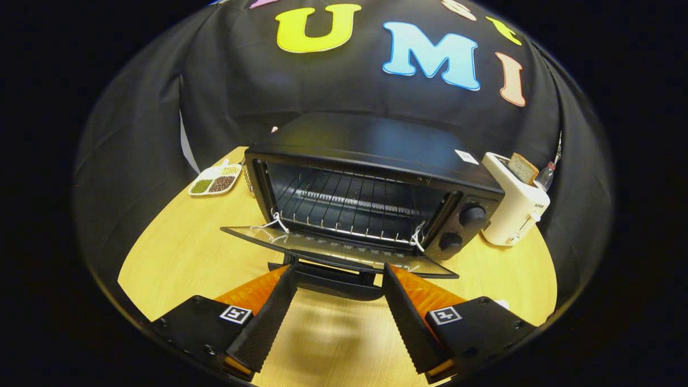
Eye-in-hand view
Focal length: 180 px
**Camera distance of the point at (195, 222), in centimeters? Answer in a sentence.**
From where the picture was taken, the point at (195, 222) is about 30.7 cm away.

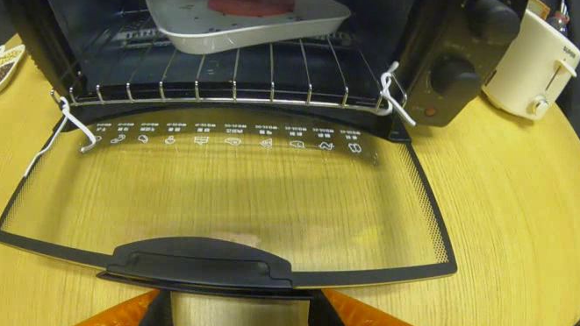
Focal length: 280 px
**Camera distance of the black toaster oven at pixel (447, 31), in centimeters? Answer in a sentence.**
From where the picture was taken, the black toaster oven at pixel (447, 31) is about 14.2 cm away.

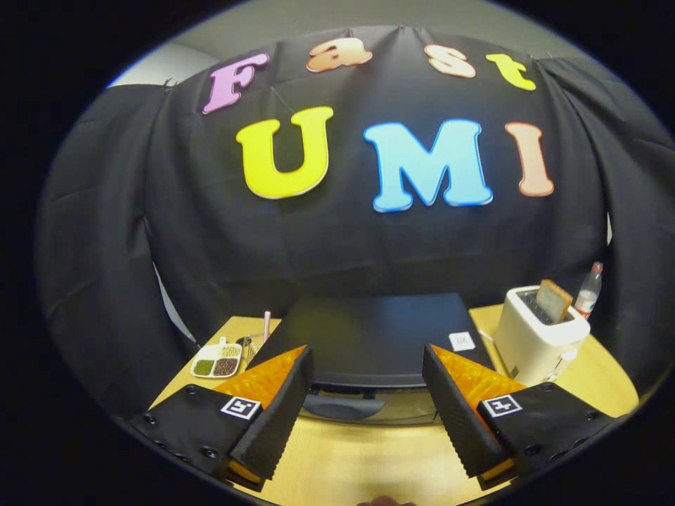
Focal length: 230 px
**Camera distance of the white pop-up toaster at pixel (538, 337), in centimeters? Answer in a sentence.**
From where the picture was taken, the white pop-up toaster at pixel (538, 337) is about 24.3 cm away.

